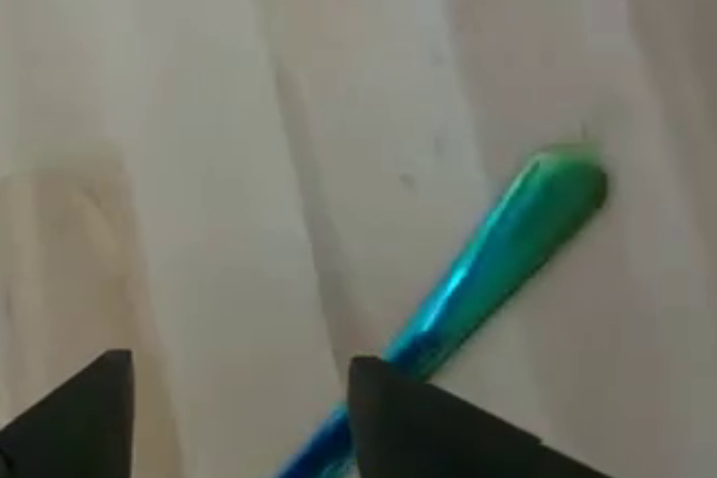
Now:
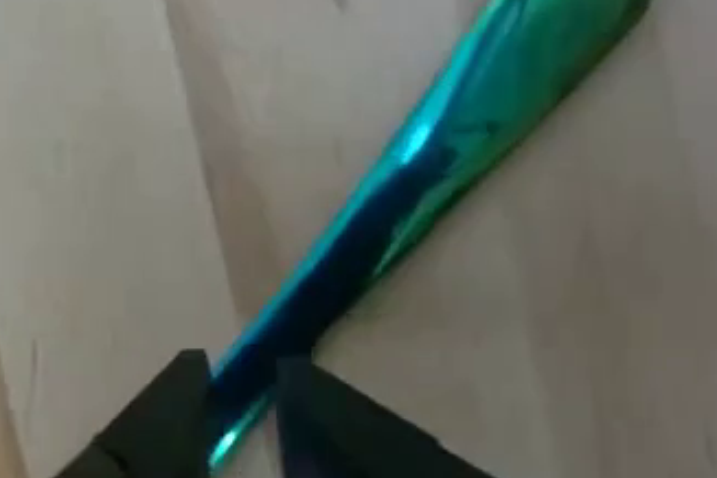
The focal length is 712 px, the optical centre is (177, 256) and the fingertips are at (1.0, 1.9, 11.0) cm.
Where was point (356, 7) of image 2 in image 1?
[420, 188]
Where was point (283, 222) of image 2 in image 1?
[371, 323]
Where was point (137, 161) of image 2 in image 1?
[273, 279]
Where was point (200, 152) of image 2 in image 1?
[318, 273]
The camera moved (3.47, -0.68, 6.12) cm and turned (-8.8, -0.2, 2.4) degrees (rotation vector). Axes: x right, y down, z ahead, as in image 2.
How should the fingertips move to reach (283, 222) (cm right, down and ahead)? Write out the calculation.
Match in image 1: (371, 323)
Lens distortion: small
With the camera's turn undone = (371, 323) rotated by (8.8, 0.2, -2.4) degrees = (374, 205)
Disparity in x = 374 - 283 = 91 px
Pixels from centre = 374 - 177 = 197 px
Depth = (focal length * move right - pixels from centre * move ahead) / disparity = (712 * 3.47 - 197 * 6.12) / 91 = (2470.64 - 1205.64) / 91 = 1265 / 91 = 13.9 cm
Right of the camera = (x - centre x) * depth / focal length = (283 - 177) * 13.9 / 712 = 2.1 cm
Down from the camera = (y - centre y) * depth / focal length = (222 - 256) * 13.9 / 712 = -0.7 cm
From the fingertips = (right, down, depth) - fingertips = (2.1, -0.7, 13.9) - (1.0, 1.9, 11.0) = (1.1, -2.6, 2.9) cm
Between the fingers? no
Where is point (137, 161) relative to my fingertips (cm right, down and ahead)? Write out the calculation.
Match in image 1: (273, 279)
Lens distortion: small
With the camera's turn undone = (273, 279) rotated by (8.8, 0.2, -2.4) degrees = (275, 165)
Disparity in x = 275 - 137 = 138 px
Pixels from centre = 275 - 177 = 98 px
Depth = (focal length * move right - pixels from centre * move ahead) / disparity = (712 * 3.47 - 98 * 6.12) / 138 = (2470.64 - 599.76) / 138 = 1870.88 / 138 = 13.6 cm
Right of the camera = (x - centre x) * depth / focal length = (137 - 177) * 13.6 / 712 = -0.8 cm
Down from the camera = (y - centre y) * depth / focal length = (161 - 256) * 13.6 / 712 = -1.8 cm
From the fingertips = (right, down, depth) - fingertips = (-0.8, -1.8, 13.6) - (1.0, 1.9, 11.0) = (-1.8, -3.7, 2.6) cm
Between the fingers? no
